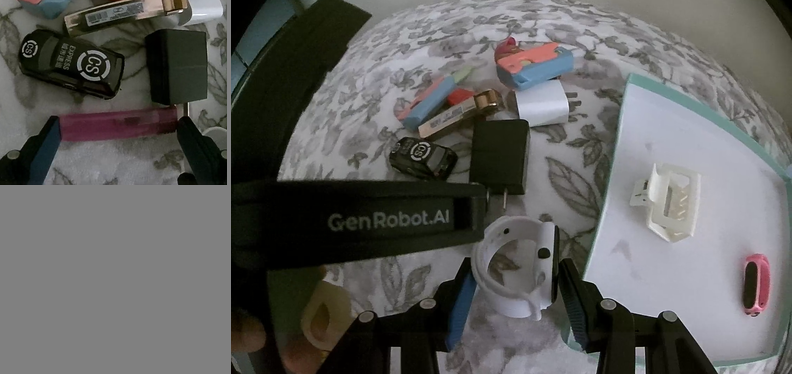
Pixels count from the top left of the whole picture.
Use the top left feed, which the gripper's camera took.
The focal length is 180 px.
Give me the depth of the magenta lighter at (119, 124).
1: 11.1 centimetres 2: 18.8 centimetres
1
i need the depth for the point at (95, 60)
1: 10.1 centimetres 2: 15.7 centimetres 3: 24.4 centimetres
1
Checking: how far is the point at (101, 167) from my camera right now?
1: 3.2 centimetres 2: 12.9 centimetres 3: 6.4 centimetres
2
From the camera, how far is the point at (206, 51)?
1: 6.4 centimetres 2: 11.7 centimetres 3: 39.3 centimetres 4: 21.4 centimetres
2
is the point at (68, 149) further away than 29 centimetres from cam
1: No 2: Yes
1
